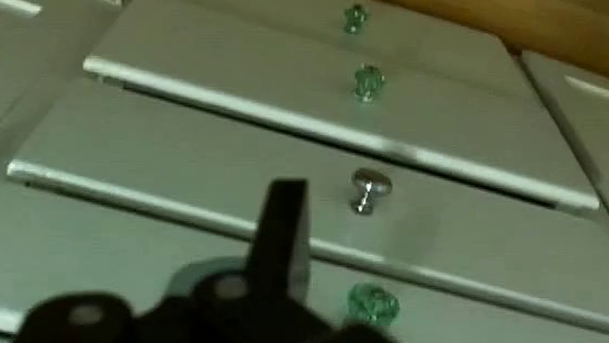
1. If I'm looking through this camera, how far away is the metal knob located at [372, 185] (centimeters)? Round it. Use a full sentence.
The estimated depth of the metal knob located at [372, 185] from the camera is 57 centimeters.
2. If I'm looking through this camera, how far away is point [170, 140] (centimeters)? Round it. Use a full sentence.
The estimated depth of point [170, 140] from the camera is 59 centimeters.
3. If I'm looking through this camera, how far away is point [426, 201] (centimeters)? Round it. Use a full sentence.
The estimated depth of point [426, 201] from the camera is 62 centimeters.
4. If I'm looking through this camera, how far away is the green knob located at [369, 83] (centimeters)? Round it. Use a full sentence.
The estimated depth of the green knob located at [369, 83] from the camera is 72 centimeters.
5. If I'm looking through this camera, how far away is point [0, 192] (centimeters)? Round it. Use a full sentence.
The estimated depth of point [0, 192] from the camera is 49 centimeters.
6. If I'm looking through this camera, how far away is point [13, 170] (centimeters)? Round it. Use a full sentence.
The estimated depth of point [13, 170] from the camera is 51 centimeters.
